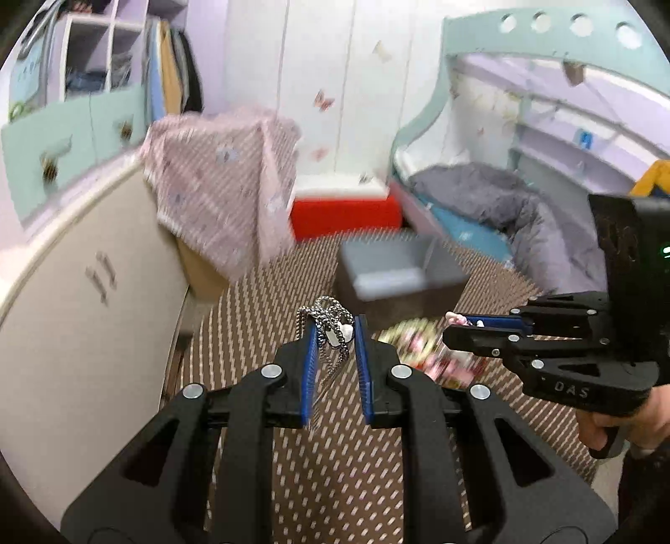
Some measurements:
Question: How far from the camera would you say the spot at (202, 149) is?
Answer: 767 millimetres.

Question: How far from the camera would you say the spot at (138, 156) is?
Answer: 656 millimetres.

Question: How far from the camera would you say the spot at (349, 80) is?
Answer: 1295 millimetres.

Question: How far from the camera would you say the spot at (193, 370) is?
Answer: 220 millimetres.

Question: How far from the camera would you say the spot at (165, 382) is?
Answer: 748 millimetres.

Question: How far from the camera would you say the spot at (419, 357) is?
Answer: 253 millimetres.

